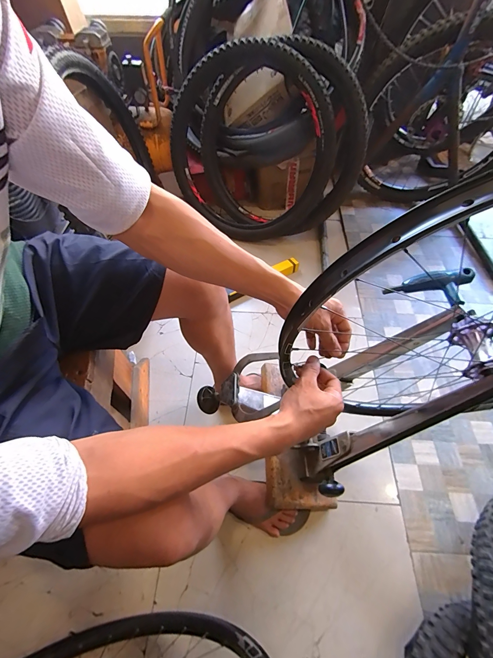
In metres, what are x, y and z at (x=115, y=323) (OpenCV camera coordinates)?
(-0.232, -0.010, 0.514)

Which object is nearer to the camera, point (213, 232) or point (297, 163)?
point (213, 232)

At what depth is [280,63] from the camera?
0.962 m

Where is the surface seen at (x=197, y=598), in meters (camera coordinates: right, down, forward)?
(-0.110, 0.607, 0.657)

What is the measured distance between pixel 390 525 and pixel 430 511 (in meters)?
0.119

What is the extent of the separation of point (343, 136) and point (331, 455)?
113.7 cm

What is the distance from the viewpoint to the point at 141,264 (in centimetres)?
49.7

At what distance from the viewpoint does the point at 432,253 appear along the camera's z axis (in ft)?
4.190

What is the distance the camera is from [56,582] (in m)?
0.665

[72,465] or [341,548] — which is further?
[341,548]

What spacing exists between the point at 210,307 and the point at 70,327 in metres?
0.244

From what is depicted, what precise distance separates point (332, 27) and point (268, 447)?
56.90 inches

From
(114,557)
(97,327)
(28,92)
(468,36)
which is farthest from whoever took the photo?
(468,36)

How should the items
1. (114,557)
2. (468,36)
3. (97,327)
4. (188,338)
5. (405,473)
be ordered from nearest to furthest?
1. (114,557)
2. (97,327)
3. (188,338)
4. (405,473)
5. (468,36)

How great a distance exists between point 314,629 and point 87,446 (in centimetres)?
70.4

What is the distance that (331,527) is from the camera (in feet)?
2.437

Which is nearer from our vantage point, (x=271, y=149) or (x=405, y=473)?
(x=405, y=473)

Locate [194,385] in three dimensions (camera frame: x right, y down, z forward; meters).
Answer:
(-0.169, 0.183, 0.944)

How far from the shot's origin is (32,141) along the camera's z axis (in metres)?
0.247

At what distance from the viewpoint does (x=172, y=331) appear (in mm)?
1057

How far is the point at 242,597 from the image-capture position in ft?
2.159

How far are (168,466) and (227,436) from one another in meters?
0.074

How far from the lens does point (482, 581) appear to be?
0.570 meters
